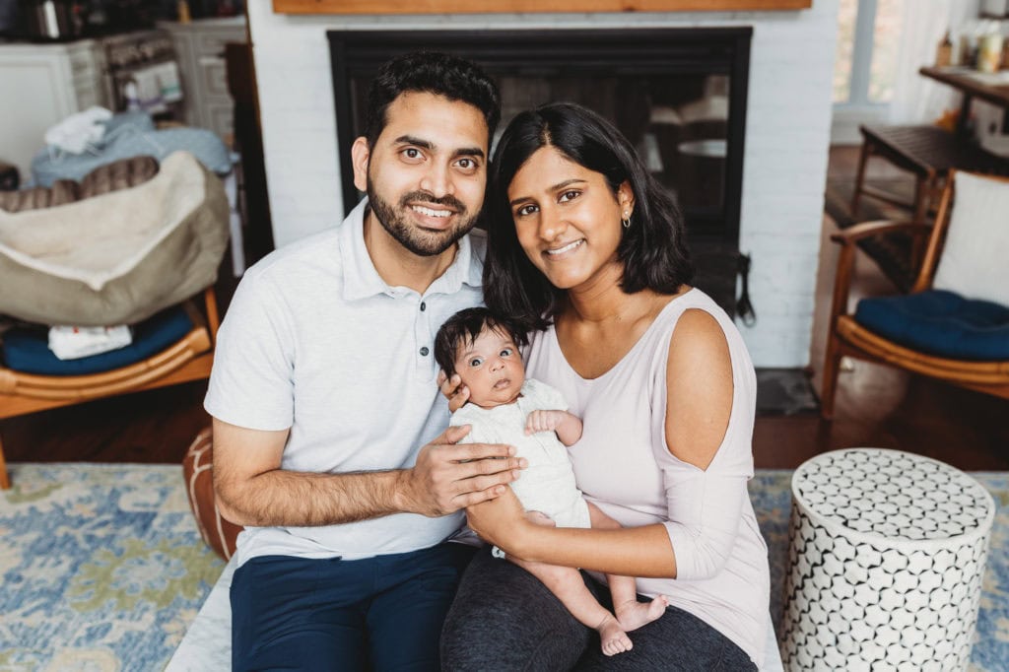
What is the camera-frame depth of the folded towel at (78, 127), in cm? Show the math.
Edge pixels: (47, 146), (113, 114)
Real span across the view: about 33.7 cm
Span in pixels = sqrt((113 - 47)^2 + (146 - 114)^2) = 73 px
Focal length: about 930 px
Depth = focal length * real span / span in pixels = 930 * 33.7 / 73 = 429.3 cm
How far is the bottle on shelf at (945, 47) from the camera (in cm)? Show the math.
Edge pixels: (947, 31), (945, 67)
Real span across the view: about 22.8 cm
Span in pixels = sqrt((947 - 945)^2 + (67 - 31)^2) = 36 px
Depth = focal length * real span / span in pixels = 930 * 22.8 / 36 = 589.0 cm
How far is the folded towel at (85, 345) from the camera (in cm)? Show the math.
Edge pixels: (48, 343), (132, 342)
Real span across the view: about 25.4 cm
Span in pixels = sqrt((132 - 48)^2 + (343 - 342)^2) = 84 px
Depth = focal length * real span / span in pixels = 930 * 25.4 / 84 = 281.2 cm
